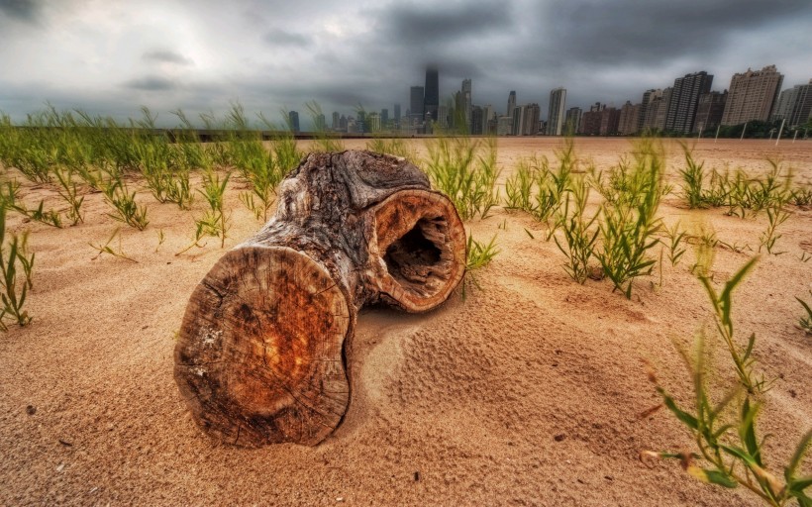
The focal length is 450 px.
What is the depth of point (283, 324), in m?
0.76
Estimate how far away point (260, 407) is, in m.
0.78
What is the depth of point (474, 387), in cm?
91.3
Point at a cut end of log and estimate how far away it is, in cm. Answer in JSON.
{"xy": [264, 350], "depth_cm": 76.4}
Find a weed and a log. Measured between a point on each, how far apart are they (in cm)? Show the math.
Weed: at (631, 217), depth: about 129.6 cm
Log: at (313, 295), depth: about 75.6 cm
Gap in the image plane: about 83.1 cm
Depth gap = 129.6 - 75.6 = 54.0 cm
Distance = sqrt(gap in the image plane^2 + depth gap^2) = sqrt(83.1^2 + 54.0^2) = 99.1 cm
